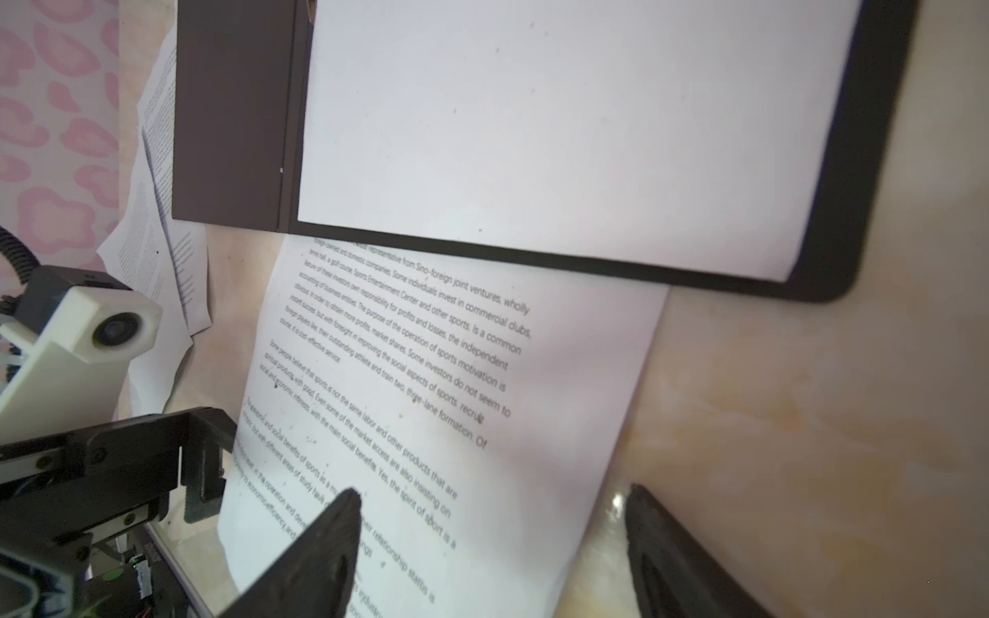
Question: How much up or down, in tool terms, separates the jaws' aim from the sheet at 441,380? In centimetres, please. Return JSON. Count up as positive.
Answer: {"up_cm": 0.3}

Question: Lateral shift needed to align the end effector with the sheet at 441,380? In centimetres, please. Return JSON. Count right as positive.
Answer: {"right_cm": -1.8}

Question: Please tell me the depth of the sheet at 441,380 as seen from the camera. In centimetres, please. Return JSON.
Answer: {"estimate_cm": 13.6}

